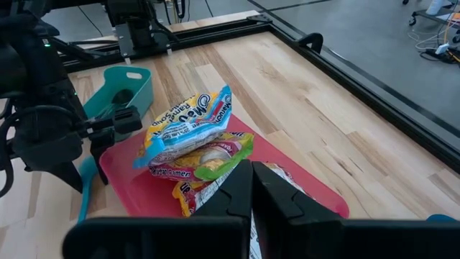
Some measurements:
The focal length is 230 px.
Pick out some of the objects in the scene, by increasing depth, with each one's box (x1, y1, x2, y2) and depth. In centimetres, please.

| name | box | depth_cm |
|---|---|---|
| ramen noodle packet | [150, 132, 254, 182] | 27.1 |
| ramen noodle packet | [133, 85, 231, 168] | 27.8 |
| red plastic tray | [100, 115, 349, 217] | 33.2 |
| teal plastic basket | [83, 66, 154, 141] | 47.2 |

